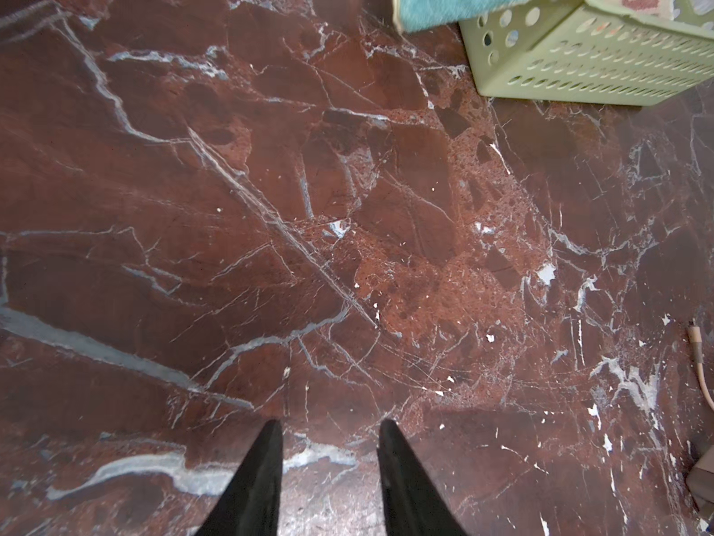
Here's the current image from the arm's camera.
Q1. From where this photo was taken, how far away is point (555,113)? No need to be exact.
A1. 29 centimeters

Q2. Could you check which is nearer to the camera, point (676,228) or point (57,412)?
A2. point (57,412)

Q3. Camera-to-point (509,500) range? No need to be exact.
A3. 19 centimeters

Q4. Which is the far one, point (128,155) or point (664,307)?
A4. point (664,307)

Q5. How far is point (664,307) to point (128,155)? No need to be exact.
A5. 44 centimeters

